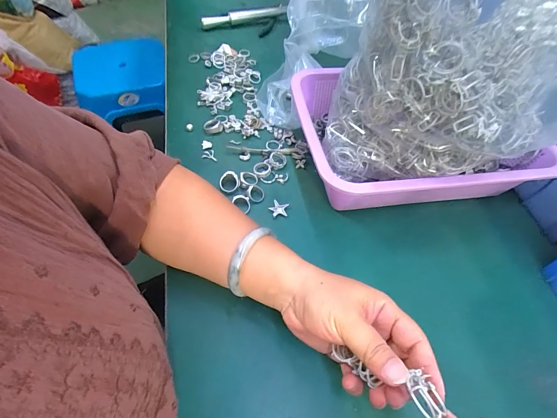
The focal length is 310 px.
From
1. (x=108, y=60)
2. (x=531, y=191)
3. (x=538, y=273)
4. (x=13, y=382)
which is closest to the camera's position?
(x=13, y=382)

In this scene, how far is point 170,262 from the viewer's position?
1.012 feet

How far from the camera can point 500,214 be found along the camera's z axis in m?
0.41

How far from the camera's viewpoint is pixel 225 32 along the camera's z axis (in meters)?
0.62

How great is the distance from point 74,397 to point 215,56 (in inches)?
21.38

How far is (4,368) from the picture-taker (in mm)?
144

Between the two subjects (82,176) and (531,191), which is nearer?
(82,176)

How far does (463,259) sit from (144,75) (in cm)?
94.2

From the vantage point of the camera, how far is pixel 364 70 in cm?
31.8

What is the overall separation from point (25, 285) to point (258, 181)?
276mm

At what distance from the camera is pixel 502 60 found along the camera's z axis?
273 mm

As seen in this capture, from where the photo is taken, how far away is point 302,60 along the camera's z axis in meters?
0.44

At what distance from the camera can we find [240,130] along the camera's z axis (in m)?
0.45

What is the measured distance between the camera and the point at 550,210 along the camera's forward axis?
0.38 meters

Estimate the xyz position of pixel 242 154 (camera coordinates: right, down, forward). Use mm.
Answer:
(-50, -76, 427)

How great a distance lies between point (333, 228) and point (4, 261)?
0.30m

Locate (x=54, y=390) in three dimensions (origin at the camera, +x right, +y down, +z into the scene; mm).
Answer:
(-114, 92, 157)

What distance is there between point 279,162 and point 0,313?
326 millimetres

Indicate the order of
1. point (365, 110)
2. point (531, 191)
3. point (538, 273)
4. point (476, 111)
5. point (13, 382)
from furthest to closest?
point (531, 191) > point (538, 273) > point (365, 110) > point (476, 111) > point (13, 382)

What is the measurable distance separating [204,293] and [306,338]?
0.380ft

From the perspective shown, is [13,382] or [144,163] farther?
[144,163]

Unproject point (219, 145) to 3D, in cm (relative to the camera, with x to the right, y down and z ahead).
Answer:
(-8.3, -8.9, 43.3)

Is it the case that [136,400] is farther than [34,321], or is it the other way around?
[136,400]
